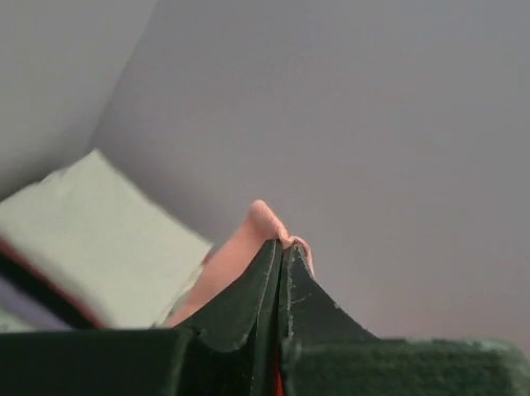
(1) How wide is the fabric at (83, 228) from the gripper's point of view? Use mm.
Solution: 266 mm
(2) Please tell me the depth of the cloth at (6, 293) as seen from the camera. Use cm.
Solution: 55.1 cm
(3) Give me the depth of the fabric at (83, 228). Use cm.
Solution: 58.2 cm
